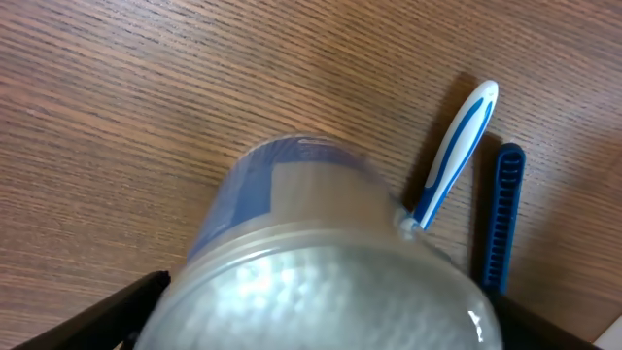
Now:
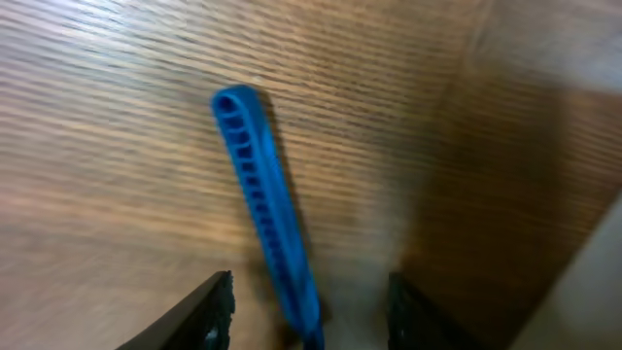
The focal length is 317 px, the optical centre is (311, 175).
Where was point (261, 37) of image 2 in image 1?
[523, 114]
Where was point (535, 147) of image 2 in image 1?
out of view
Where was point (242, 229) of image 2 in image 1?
[465, 231]
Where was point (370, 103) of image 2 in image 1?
[570, 158]
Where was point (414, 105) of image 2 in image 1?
[595, 161]
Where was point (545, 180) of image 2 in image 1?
out of view
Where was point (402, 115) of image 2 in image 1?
[586, 166]
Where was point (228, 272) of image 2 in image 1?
on the gripper
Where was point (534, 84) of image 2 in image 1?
out of view
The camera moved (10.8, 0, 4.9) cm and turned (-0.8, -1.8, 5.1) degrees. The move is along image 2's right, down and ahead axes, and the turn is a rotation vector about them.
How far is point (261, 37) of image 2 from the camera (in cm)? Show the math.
In image 1: (523, 114)
Lens distortion: small
Corrected for the turn = (523, 114) rotated by (0.8, 1.8, -5.1) degrees = (532, 88)
Shift in x = 532 - 261 = 271 px
Pixels from centre = 532 - 311 = 221 px
Depth = (focal length * move right - pixels from centre * move ahead) / shift = (317 * 10.8 - 221 * 4.9) / 271 = (3423.6 - 1082.9) / 271 = 2340.7 / 271 = 8.6 cm
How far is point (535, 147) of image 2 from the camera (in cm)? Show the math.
In image 1: out of view, so can't triangulate
Estimated depth ≈ 10.6 cm
